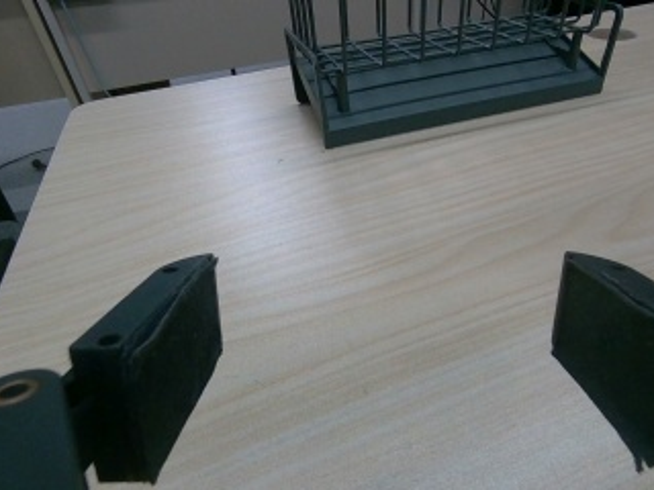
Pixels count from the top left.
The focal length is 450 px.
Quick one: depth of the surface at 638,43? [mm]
436 millimeters, roughly.
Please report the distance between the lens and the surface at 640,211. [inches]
Roughly 8.8 inches from the viewpoint.
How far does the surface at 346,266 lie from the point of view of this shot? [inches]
8.4 inches.
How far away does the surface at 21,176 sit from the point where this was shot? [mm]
1792 millimeters from the camera.
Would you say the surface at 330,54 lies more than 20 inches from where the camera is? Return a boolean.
false
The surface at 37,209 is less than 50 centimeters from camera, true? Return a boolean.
true
